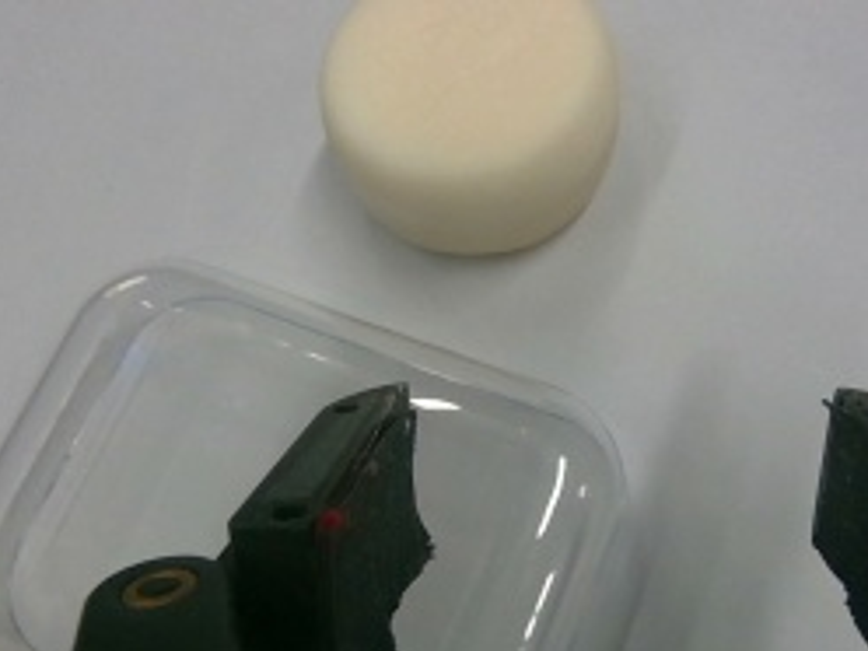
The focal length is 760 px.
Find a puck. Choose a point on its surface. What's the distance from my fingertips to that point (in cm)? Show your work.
Where the fingertips would meet: pixel (614, 470), depth: about 11.4 cm
Puck: pixel (470, 113), depth: about 15.4 cm
Ahead = object depth - fingertip depth = 15.4 - 11.4 = 4.0 cm
Right of the fingertips: about -2.6 cm
Down from the fingertips: about -7.0 cm
Total distance = sqrt(ahead^2 + right^2 + down^2) = sqrt(4.0^2 + (-2.6)^2 + (-7.0)^2) = 8.5 cm
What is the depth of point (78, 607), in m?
0.174
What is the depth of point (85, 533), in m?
0.178
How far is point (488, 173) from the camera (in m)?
0.152
